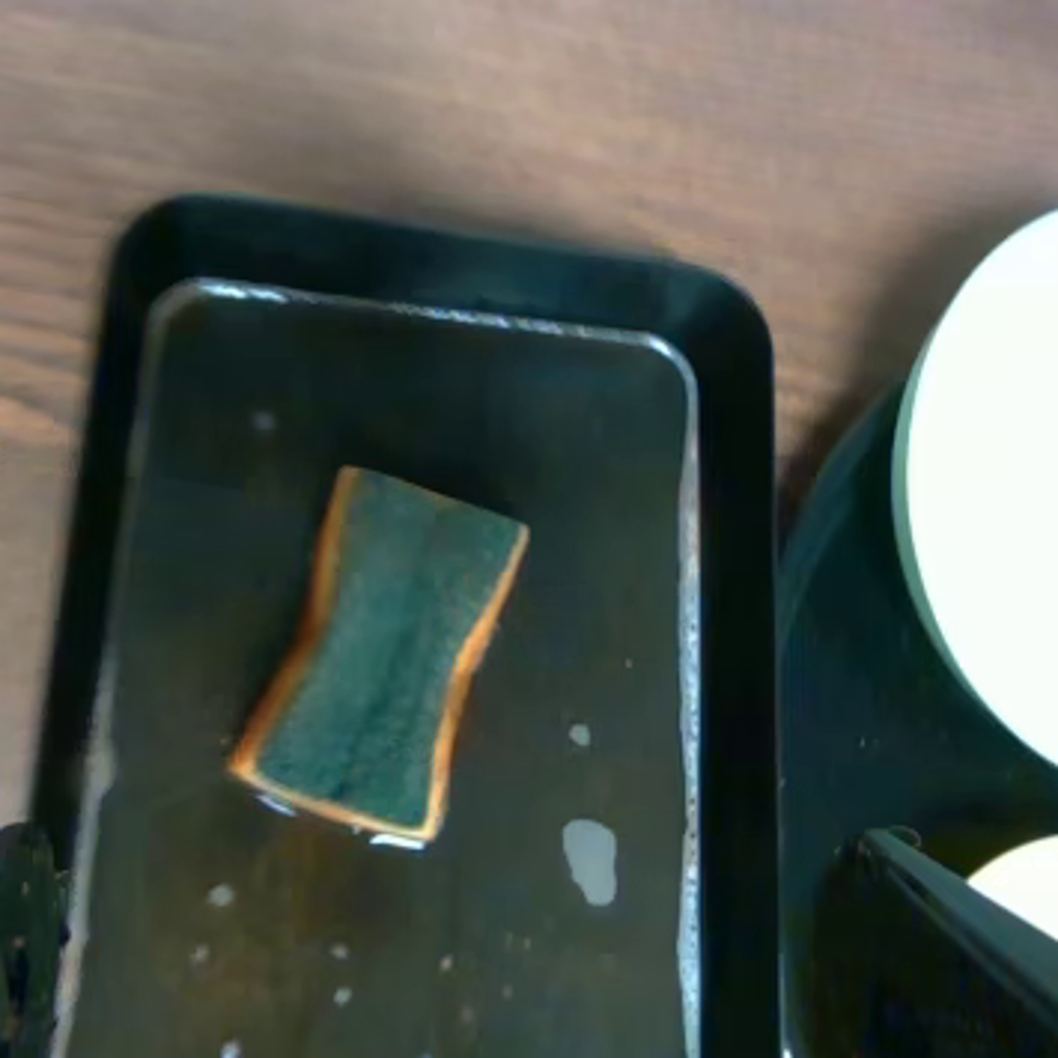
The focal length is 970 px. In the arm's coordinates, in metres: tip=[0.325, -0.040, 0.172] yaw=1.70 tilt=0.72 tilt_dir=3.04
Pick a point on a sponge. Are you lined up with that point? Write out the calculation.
Sponge: pixel (347, 749)
Spot straight below the gripper: (318, 814)
Error right in the picture ≈ 0.006 m
Error up in the picture ≈ 0.016 m
Picture right, in the arm's axes = (cos(yaw), sin(yaw)) = (cos(1.70), sin(1.70)) = (-0.129, 0.992)
Picture up, in the arm's axes = (-sin(yaw), cos(yaw)) = (-0.992, -0.129)
Move = error right × picture right + error up × picture up = 0.006 × (-0.129, 0.992) + 0.016 × (-0.992, -0.129) = (-0.017, 0.004) m
New position = tip + move = (0.325, -0.040) + (-0.017, 0.004) = (0.308, -0.036) m
Distance to move = √((-0.017)² + 0.004²) = 0.017 m
Lined up (within 0.02 m)? 0.017 < 0.02, so yes
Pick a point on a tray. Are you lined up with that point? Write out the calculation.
Tray: pixel (531, 374)
Spot straight below the gripper: (318, 814)
Error right in the picture ≈ 0.063 m
Error up in the picture ≈ 0.133 m
Picture right, in the arm's axes = (cos(yaw), sin(yaw)) = (cos(1.70), sin(1.70)) = (-0.129, 0.992)
Picture up, in the arm's axes = (-sin(yaw), cos(yaw)) = (-0.992, -0.129)
Move = error right × picture right + error up × picture up = 0.063 × (-0.129, 0.992) + 0.133 × (-0.992, -0.129) = (-0.140, 0.045) m
New position = tip + move = (0.325, -0.040) + (-0.140, 0.045) = (0.185, 0.005) m
Distance to move = √((-0.140)² + 0.045²) = 0.147 m
Lined up (within 0.02 m)? 0.147 ≥ 0.02, so no
